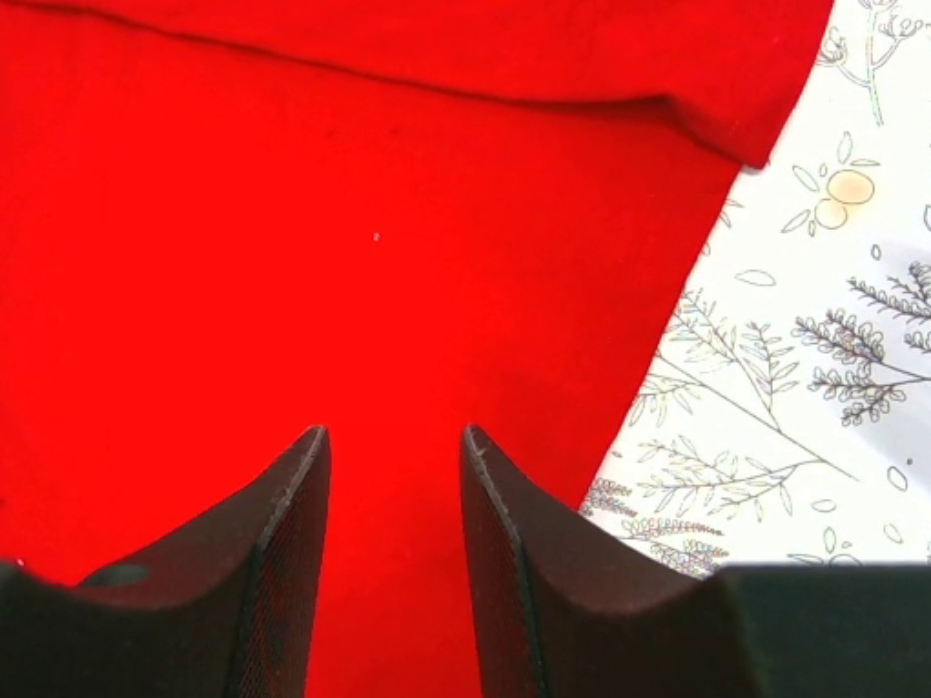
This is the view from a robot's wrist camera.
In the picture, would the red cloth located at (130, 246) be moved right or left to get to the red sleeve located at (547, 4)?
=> Right
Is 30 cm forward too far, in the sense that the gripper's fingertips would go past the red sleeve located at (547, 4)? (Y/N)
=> Y
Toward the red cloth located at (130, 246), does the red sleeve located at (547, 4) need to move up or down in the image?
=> Down
